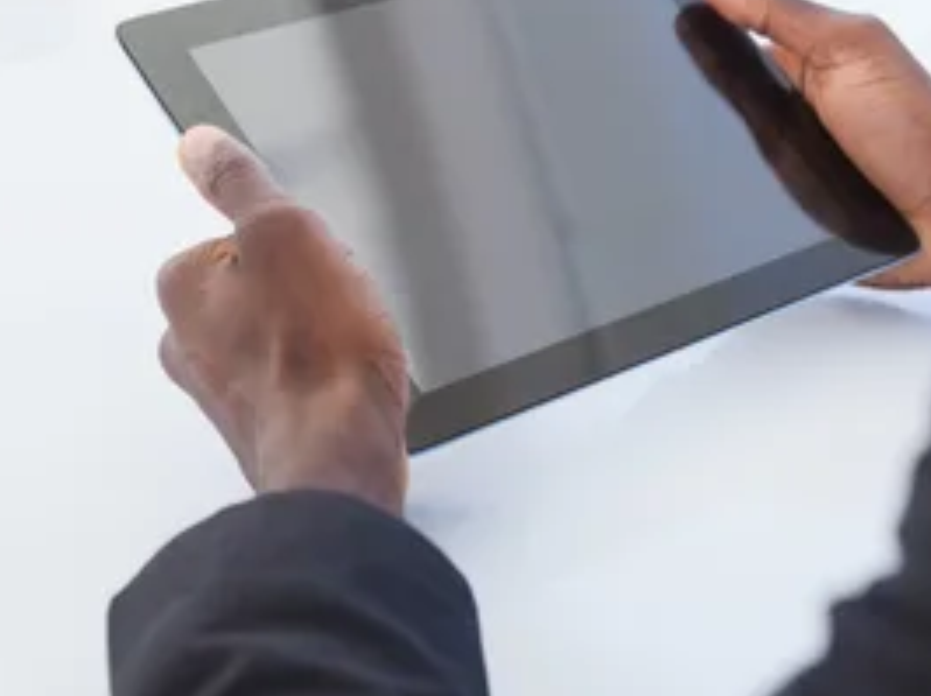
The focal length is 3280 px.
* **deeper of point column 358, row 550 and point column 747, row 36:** Point column 747, row 36
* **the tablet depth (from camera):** 40.1 in
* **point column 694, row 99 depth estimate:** 41.7 in
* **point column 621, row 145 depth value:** 40.6 in
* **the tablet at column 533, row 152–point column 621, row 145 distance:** 1.2 in
